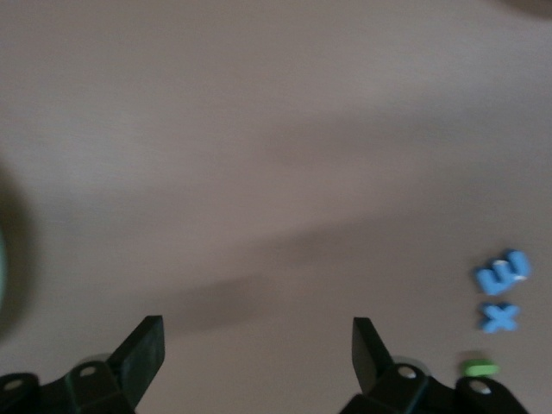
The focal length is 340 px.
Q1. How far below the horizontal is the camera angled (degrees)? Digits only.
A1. 79

